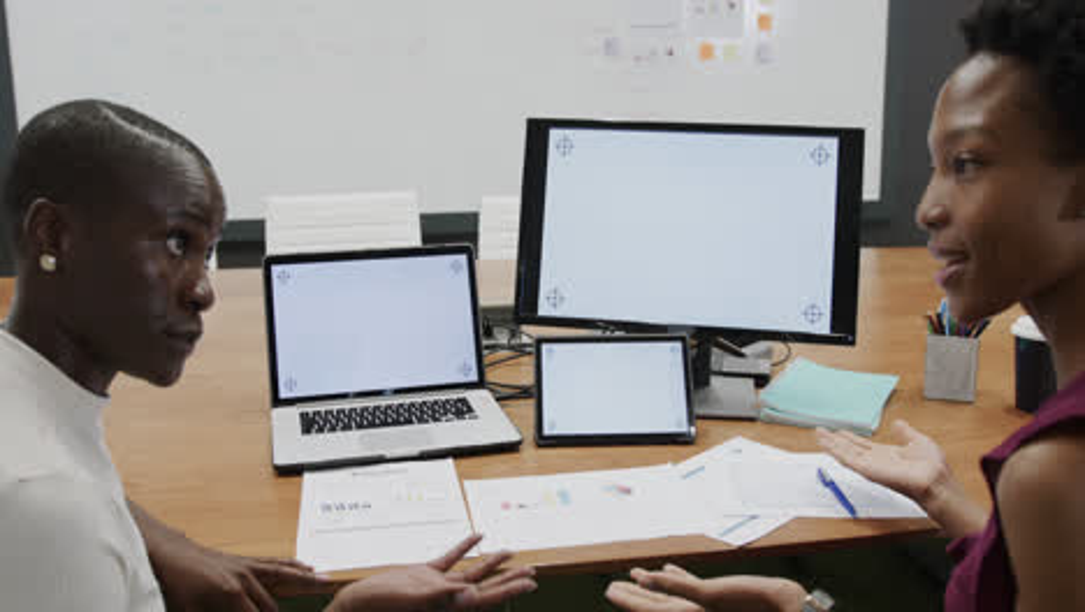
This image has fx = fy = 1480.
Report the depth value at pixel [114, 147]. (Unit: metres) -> 1.63
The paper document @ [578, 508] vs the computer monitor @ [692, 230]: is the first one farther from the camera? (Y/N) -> N
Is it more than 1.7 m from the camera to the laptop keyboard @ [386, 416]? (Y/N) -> Y
